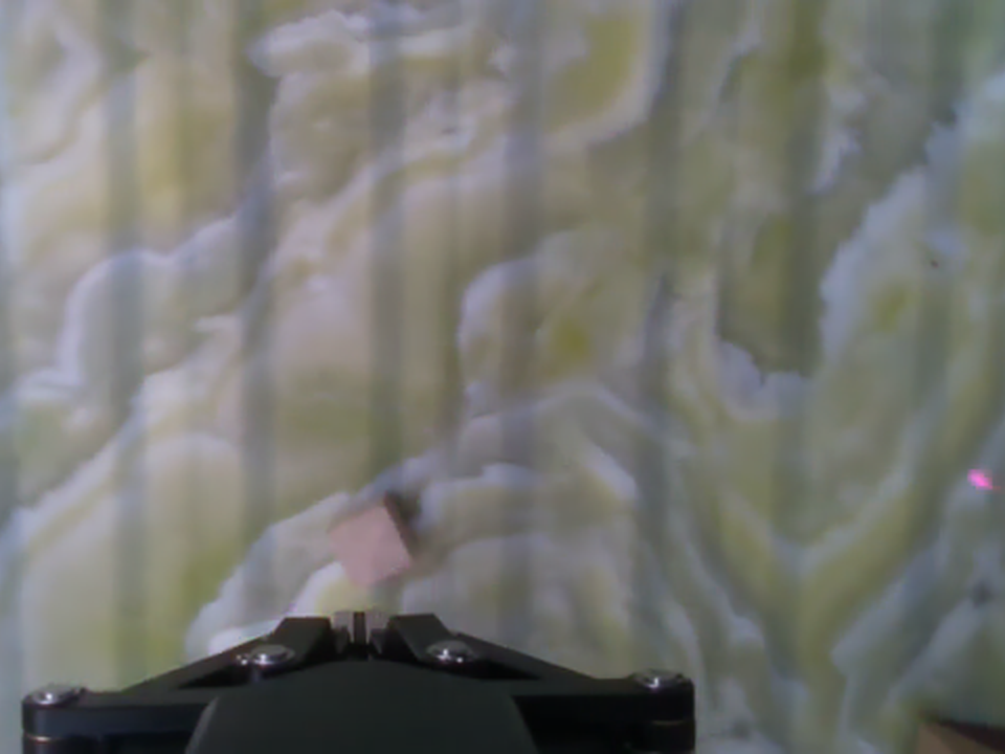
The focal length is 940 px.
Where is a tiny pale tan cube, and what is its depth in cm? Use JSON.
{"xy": [369, 537], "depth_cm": 28.9}
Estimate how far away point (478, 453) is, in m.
0.28
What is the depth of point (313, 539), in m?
0.29
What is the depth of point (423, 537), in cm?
28.9
